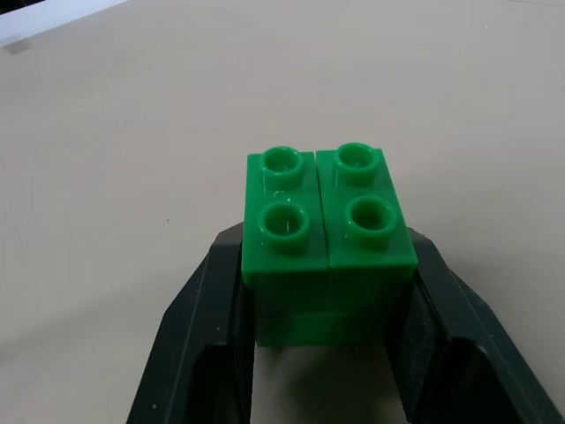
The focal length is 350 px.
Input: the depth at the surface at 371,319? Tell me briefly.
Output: The camera is separated from the surface at 371,319 by 0.077 metres.
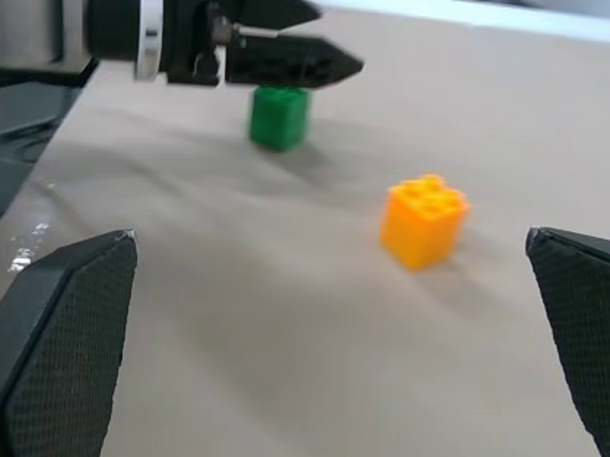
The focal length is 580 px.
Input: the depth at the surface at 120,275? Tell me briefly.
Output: The camera is separated from the surface at 120,275 by 0.092 metres.
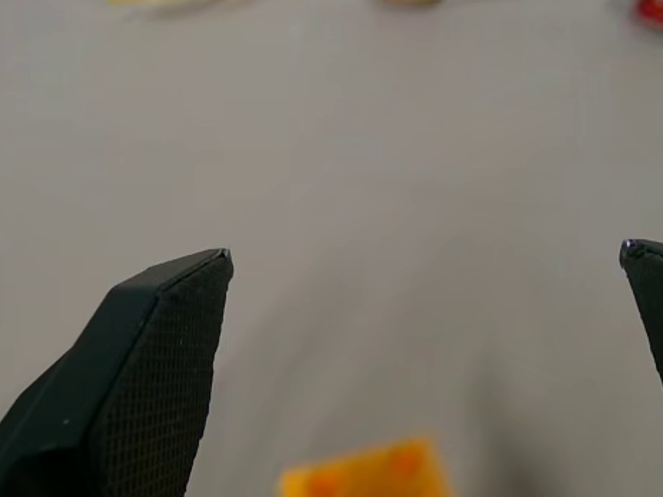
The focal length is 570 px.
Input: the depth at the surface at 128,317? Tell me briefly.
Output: The camera is separated from the surface at 128,317 by 0.072 metres.
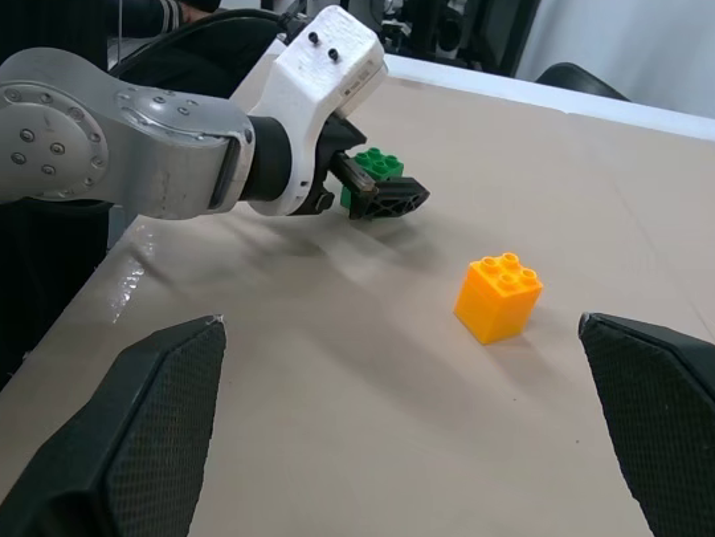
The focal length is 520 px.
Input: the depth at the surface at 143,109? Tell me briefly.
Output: The camera is separated from the surface at 143,109 by 0.231 metres.
